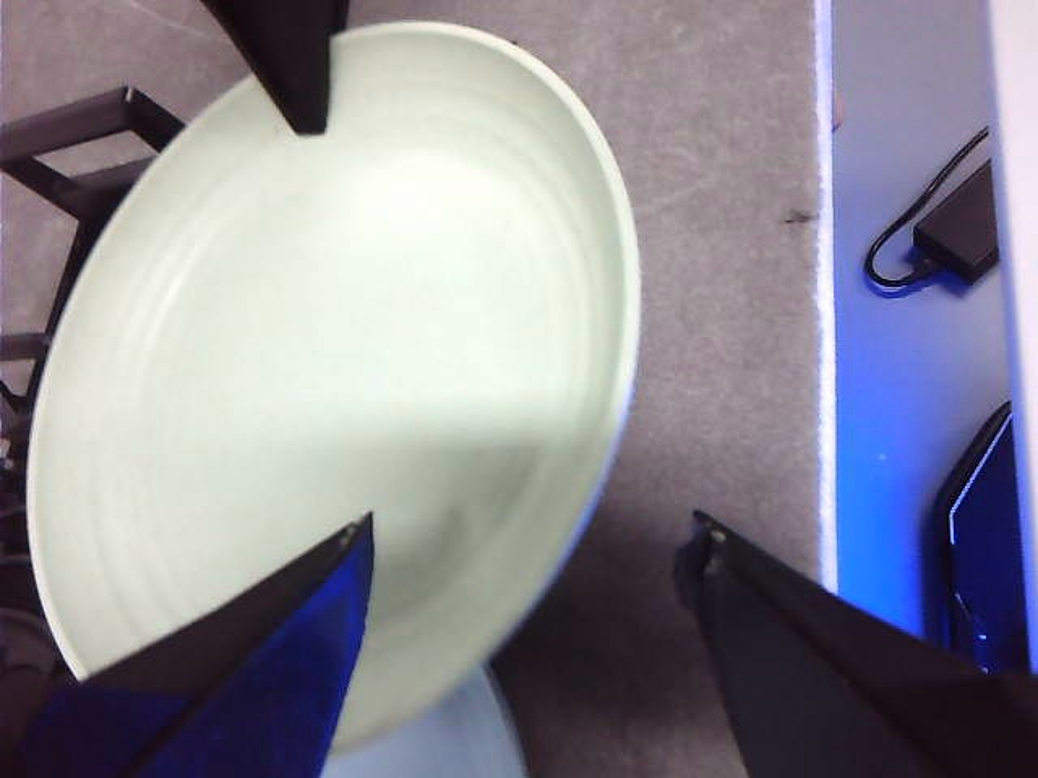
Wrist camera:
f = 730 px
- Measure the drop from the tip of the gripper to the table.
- 114 mm
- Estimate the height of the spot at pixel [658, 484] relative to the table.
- 0 mm
